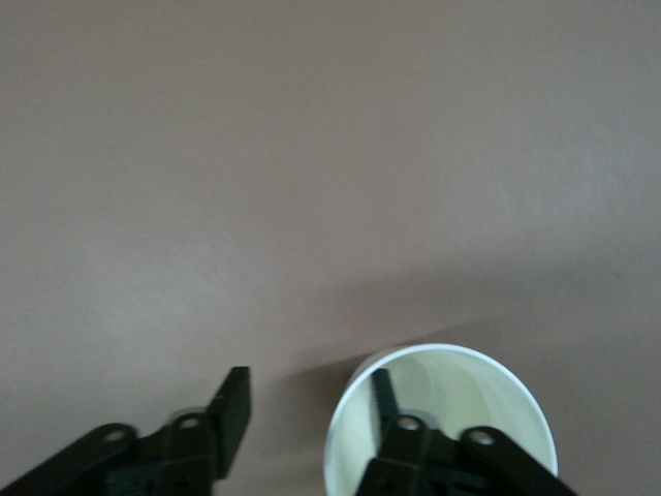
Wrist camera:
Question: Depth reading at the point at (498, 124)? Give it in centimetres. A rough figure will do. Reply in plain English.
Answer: The photo places the point at (498, 124) at a depth of 23 cm.

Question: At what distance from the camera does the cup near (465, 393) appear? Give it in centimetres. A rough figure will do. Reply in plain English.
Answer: The camera is separated from the cup near (465, 393) by 19 cm.

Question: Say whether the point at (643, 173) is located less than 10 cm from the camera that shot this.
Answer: no

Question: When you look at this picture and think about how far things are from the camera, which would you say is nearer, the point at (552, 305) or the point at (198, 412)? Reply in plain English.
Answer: In this photo, of the point at (552, 305) and the point at (198, 412), the one closer to the camera is the point at (198, 412).

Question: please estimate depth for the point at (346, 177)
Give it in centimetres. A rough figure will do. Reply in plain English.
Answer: In camera coordinates, the point at (346, 177) has a depth of 23 cm.

